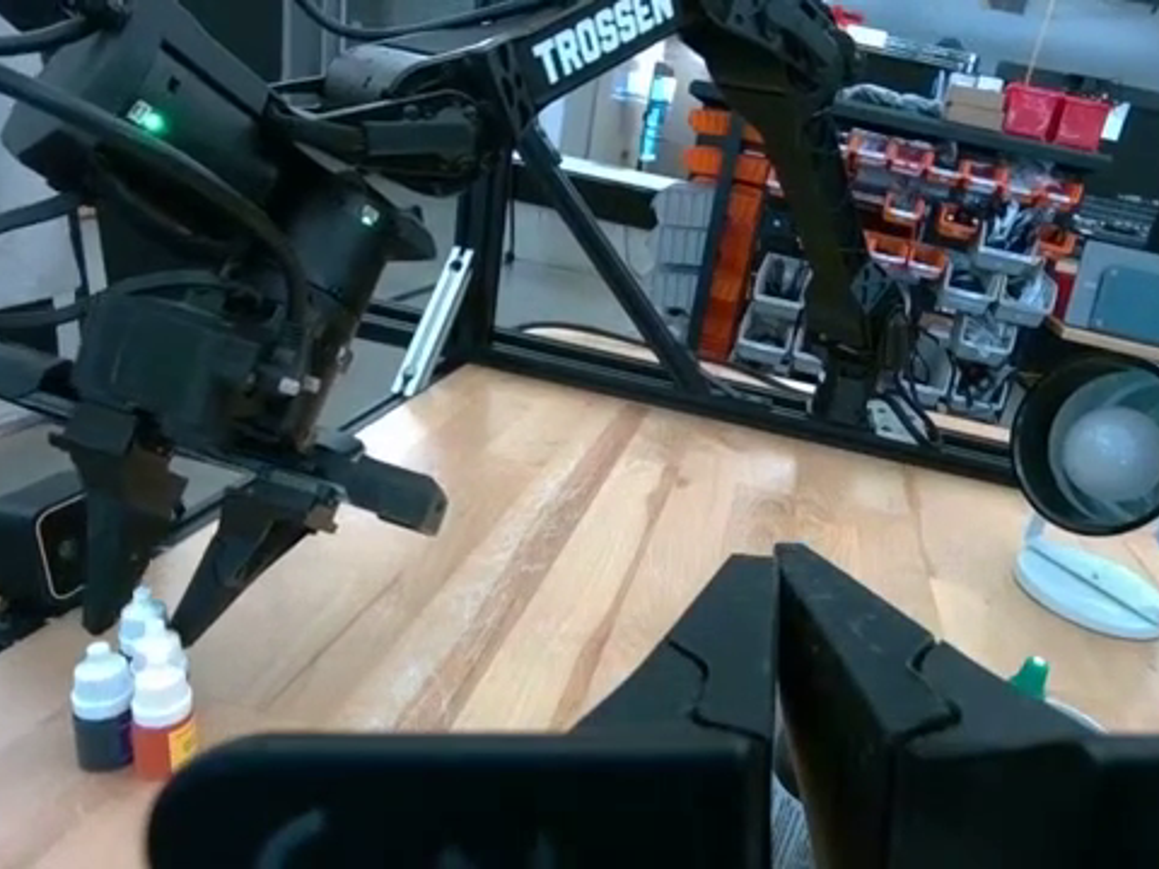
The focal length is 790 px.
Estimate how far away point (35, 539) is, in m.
0.32
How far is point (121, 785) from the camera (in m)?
0.27
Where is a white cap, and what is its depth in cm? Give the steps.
Location: (105, 684)
Endpoints: (98, 721), (109, 644)
Size in pixels = sqrt((109 - 98)**2 + (721 - 644)**2) = 78 px
Physical size ~ 2.6 cm
Depth = focal length * physical size / size in pixels = 790 * 2.6 / 78 = 26.3 cm
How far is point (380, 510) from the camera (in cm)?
30.4
